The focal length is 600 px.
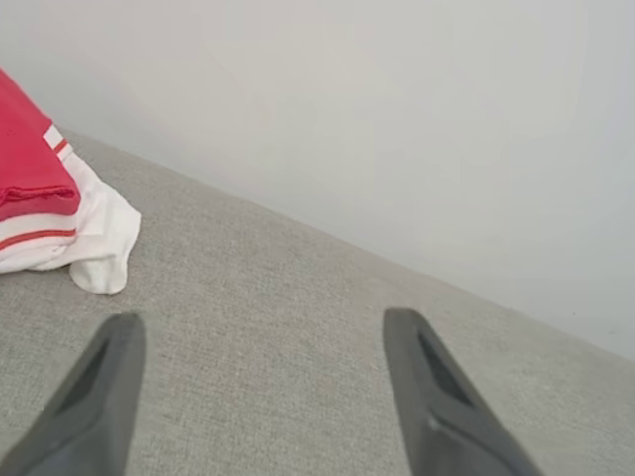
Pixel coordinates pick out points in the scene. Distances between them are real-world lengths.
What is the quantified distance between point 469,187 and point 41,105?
441 millimetres

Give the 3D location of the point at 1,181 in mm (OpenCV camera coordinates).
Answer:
(-137, -24, 246)

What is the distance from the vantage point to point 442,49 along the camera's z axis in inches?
22.23

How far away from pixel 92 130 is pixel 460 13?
362mm

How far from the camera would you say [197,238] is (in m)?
0.352

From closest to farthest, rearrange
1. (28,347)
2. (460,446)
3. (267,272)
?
(460,446), (28,347), (267,272)

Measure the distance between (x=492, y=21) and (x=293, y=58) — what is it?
0.186 m

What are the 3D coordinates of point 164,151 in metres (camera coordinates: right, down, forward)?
(-0.153, -0.087, 0.581)

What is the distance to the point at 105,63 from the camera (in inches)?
20.89

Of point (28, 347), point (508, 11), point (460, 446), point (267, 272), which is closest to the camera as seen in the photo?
point (460, 446)

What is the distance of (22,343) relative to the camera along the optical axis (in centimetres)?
24.1

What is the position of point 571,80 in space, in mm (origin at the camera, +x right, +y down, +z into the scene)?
(246, -154, 595)

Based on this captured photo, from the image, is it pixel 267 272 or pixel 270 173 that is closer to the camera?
pixel 267 272

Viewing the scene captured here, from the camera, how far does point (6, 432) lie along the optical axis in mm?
208

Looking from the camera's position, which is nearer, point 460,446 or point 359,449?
point 460,446

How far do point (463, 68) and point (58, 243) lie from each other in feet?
1.422

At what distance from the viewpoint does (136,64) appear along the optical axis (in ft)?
1.757

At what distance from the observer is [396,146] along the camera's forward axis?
0.613 m

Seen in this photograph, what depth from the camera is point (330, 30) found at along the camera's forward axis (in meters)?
0.543

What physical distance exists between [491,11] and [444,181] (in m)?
0.175

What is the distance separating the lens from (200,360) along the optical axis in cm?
27.5

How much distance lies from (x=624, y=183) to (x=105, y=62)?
1.821ft

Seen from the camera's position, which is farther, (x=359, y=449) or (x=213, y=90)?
(x=213, y=90)
